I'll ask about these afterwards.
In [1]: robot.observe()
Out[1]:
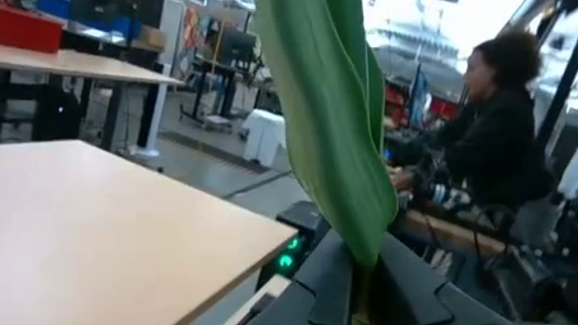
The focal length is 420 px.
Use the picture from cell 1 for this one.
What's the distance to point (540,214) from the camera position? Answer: 1.51 m
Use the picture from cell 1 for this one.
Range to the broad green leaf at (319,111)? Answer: 0.08 m
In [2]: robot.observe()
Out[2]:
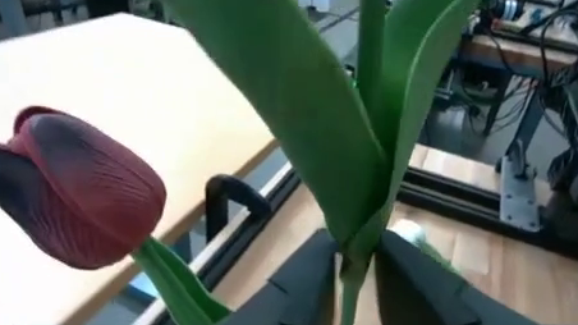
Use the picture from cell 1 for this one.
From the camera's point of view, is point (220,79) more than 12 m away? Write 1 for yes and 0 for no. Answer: 0
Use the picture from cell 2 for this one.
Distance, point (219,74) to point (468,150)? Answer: 1.88 m
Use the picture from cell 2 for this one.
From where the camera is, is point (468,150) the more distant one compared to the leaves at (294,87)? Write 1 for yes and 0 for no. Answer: 1
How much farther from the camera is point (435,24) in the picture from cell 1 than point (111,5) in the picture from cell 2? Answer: 1.34 m
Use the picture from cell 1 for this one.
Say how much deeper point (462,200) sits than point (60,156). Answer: 0.50 m
